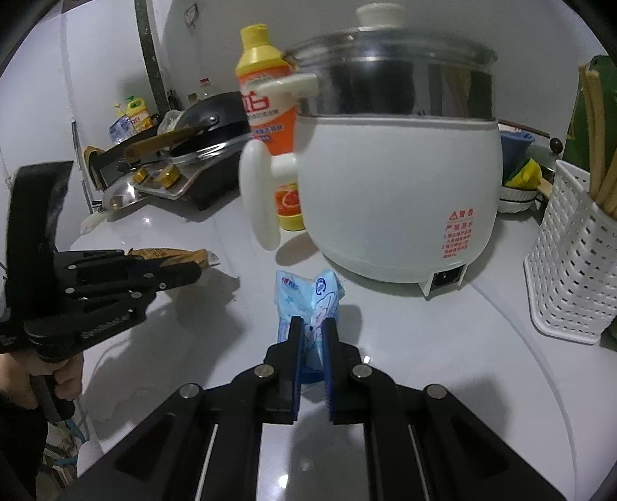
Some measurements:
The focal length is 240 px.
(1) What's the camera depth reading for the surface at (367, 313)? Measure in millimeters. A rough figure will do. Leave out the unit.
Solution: 182
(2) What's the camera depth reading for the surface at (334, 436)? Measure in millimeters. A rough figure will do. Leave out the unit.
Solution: 114
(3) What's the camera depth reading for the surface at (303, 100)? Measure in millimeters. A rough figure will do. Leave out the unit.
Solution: 137
